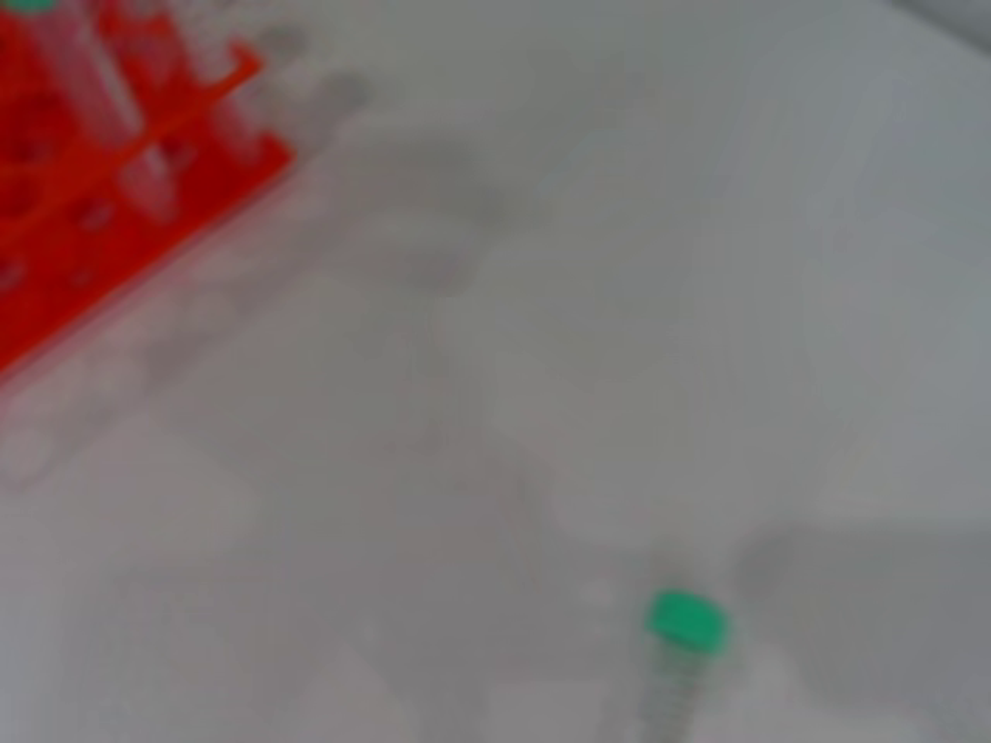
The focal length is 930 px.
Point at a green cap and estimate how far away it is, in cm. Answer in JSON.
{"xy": [686, 619], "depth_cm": 27.2}
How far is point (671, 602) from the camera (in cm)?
27.4
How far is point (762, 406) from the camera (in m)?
0.306
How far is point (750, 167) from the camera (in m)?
0.348
